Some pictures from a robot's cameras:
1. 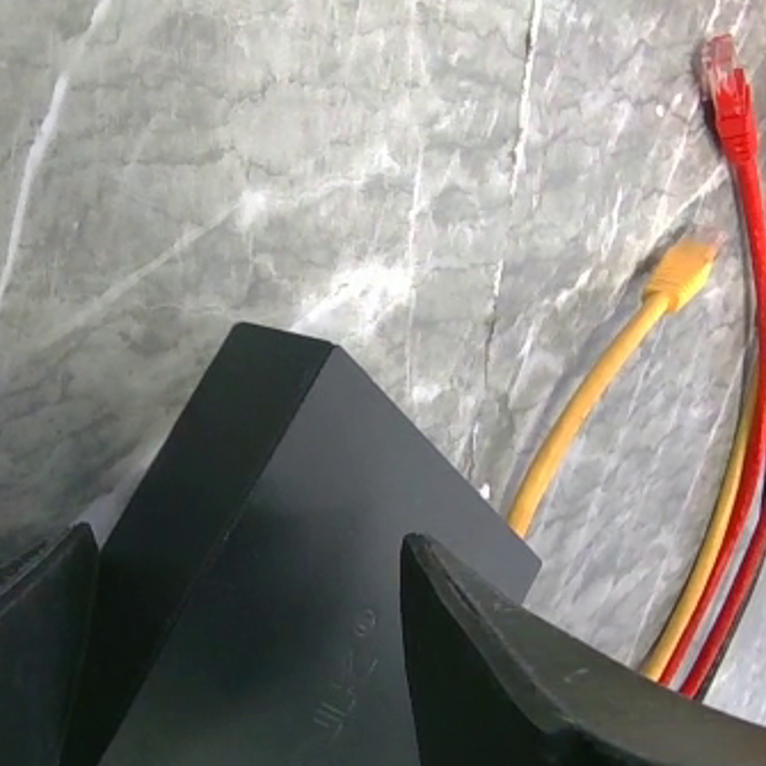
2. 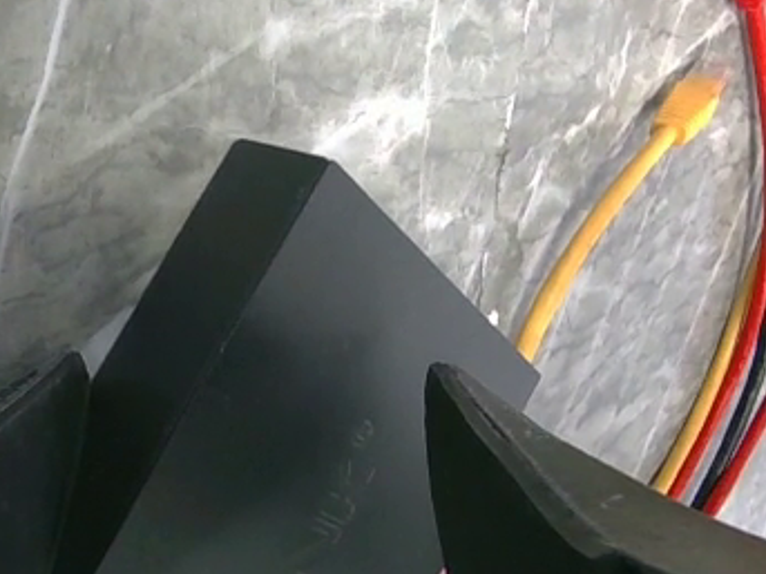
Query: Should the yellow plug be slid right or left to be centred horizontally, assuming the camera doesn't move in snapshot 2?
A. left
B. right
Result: A.
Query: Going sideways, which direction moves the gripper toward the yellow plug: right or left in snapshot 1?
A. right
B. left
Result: A.
